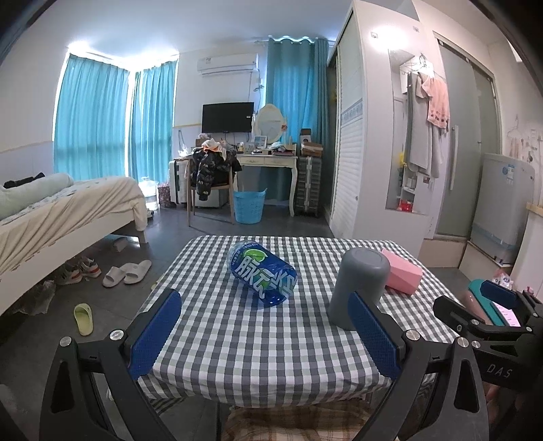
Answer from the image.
Work out how much farther the surface at (x=159, y=196) lies from the camera than the surface at (x=182, y=375) does.
Looks like 256.5 cm.

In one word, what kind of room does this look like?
Bedroom

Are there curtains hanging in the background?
Yes, there are blue curtains hanging at the back of the room.

In terms of distance to the camera, which is greater: the spot @ (x=263, y=270) or the surface at (x=406, y=169)?
I'd go with the surface at (x=406, y=169).

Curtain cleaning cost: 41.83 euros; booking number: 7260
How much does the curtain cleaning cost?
The curtain cleaning costs 41.83 euros.

Order the surface at (x=265, y=122) and the surface at (x=153, y=166) by distance to the camera: which is closest?
The surface at (x=265, y=122) is nearer the lens.

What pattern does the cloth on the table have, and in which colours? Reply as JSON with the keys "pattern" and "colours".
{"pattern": "checked", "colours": ["black", "white"]}

